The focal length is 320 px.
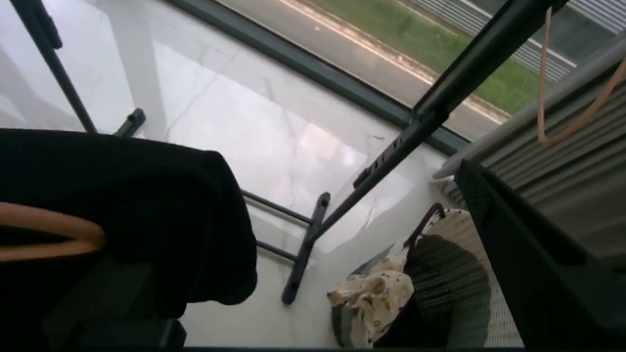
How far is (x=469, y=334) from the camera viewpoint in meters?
0.95

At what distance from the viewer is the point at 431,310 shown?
109.1cm

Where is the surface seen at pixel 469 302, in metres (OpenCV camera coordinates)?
(0.497, 0.395, 0.979)

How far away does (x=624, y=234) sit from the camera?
3.765 feet

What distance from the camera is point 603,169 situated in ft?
3.17

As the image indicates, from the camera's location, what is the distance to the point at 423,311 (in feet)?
3.62

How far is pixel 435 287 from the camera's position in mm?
1057

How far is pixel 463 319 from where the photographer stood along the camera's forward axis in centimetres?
99.4

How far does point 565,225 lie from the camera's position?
1196 mm

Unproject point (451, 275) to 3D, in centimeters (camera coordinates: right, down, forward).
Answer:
(44.5, 31.4, 99.6)

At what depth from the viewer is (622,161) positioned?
925 mm
